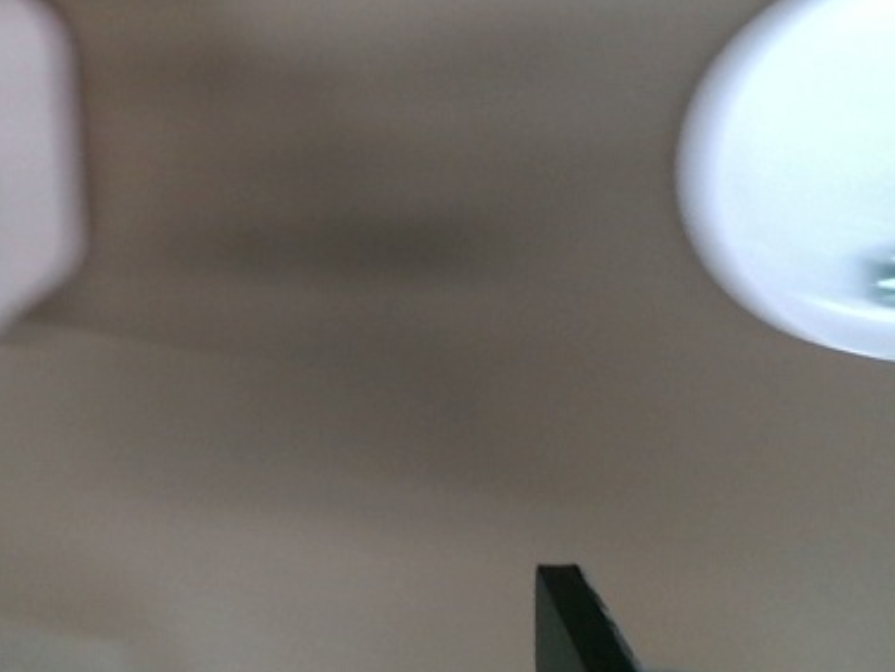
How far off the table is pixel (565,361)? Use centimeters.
0.0 centimeters
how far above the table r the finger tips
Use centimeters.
35.5 centimeters
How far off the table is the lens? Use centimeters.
47.6 centimeters
